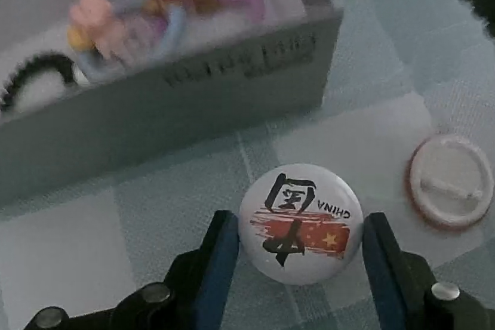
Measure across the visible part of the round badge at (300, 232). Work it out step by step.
True size ≈ 4.0 cm
Endpoints: (300, 164), (300, 284)
Apparent size = 284 - 164 = 120 px
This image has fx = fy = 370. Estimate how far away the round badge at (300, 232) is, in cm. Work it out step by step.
Distance = focal length * true size / apparent size = 370 * 4.0 / 120 = 12.3 cm
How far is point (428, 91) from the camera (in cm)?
16.3
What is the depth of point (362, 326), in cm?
12.5
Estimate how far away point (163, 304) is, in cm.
7.2
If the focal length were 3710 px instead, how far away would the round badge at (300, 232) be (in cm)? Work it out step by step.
Distance = focal length * true size / apparent size = 3710 * 4.0 / 120 = 123.7 cm
